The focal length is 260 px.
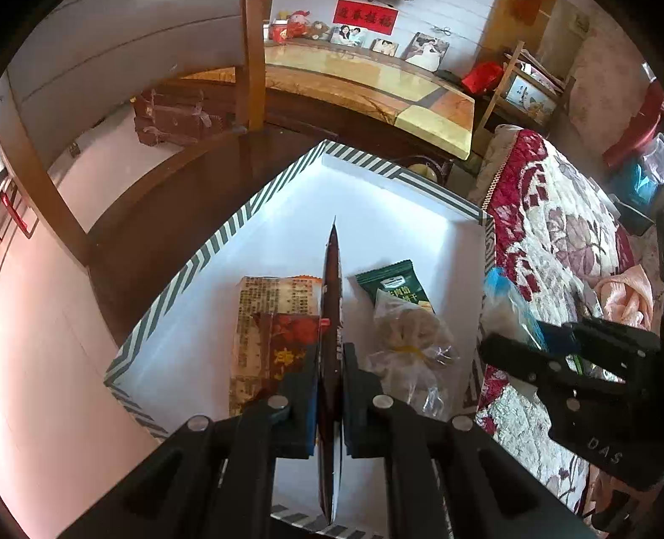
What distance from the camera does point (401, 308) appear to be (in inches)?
6.59

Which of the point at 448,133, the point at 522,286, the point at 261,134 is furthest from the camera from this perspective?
the point at 448,133

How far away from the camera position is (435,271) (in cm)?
24.0

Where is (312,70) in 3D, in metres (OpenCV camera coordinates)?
(-0.053, -0.577, 0.583)

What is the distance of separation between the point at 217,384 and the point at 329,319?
0.342 feet

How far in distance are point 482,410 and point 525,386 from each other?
4.15 inches

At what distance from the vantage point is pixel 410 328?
0.511 ft

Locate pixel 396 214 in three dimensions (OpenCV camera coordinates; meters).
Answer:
(0.071, -0.061, 0.275)

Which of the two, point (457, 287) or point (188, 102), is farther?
point (188, 102)

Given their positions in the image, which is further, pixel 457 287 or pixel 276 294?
pixel 457 287

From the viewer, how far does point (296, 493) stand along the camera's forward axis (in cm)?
11.6

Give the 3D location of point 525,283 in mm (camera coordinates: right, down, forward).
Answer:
(261, 15, 276)

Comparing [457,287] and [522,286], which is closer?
[457,287]

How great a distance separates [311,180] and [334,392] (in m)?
0.239

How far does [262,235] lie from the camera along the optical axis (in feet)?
0.744

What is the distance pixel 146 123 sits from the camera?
2.841 ft

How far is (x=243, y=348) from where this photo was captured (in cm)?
15.1

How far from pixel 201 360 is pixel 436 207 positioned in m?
0.288

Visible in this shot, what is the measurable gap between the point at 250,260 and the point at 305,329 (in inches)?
3.54

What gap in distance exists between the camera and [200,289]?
0.184 m

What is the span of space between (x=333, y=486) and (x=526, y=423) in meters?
0.235

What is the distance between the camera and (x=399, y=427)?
0.208 feet

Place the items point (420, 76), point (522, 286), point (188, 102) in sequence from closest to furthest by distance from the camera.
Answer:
point (522, 286) < point (188, 102) < point (420, 76)
